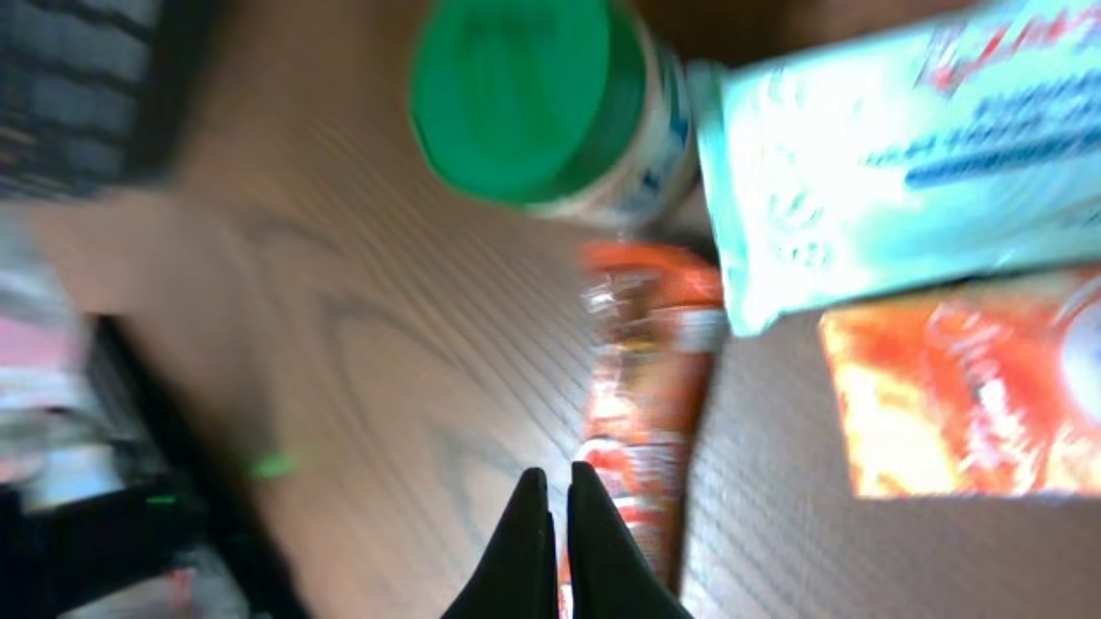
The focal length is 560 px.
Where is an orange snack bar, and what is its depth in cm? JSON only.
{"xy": [965, 361], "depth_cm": 13.7}
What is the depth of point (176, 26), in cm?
34.5
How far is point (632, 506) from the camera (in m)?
0.218
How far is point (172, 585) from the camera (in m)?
0.362
